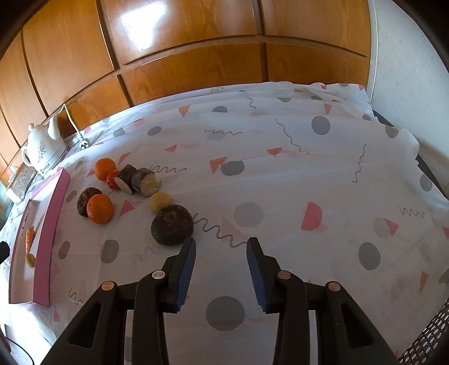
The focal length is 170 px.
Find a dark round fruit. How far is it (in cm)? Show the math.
Pixel: (172, 226)
Endpoints: (155, 240), (188, 211)
Size in pixels = √((188 - 155)² + (240 - 211)²) = 44 px
True size ≈ 4.3 cm
Distance from the camera = focal length × true size / size in pixels = 170 × 4.3 / 44 = 16.6 cm
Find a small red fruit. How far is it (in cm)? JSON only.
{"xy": [109, 180], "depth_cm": 22.0}
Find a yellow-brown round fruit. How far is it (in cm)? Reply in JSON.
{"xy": [161, 199], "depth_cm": 18.4}
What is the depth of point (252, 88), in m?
0.379
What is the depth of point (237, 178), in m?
0.210
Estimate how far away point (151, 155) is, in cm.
27.5
